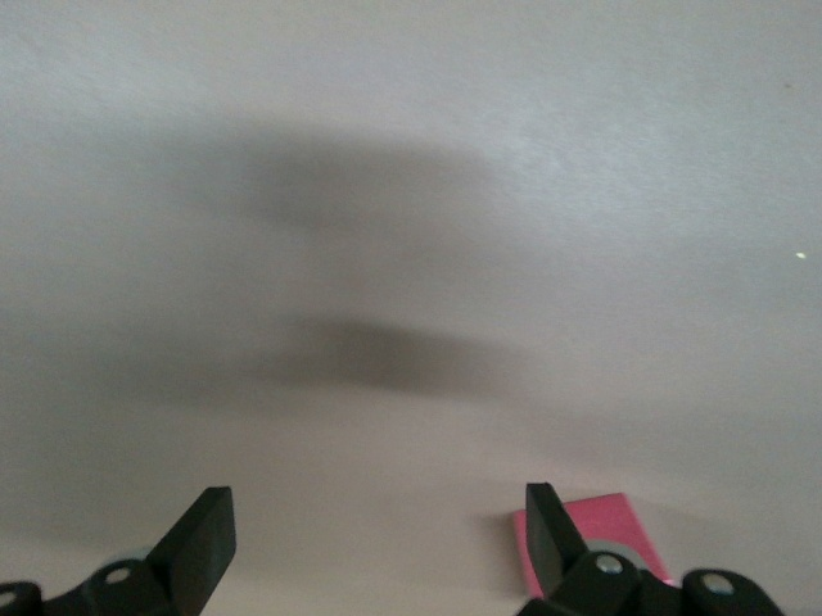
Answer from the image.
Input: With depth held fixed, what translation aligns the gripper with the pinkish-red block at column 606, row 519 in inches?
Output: right 4.3 / down 2.2
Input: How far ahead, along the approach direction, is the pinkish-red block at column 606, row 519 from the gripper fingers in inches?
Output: 3.1
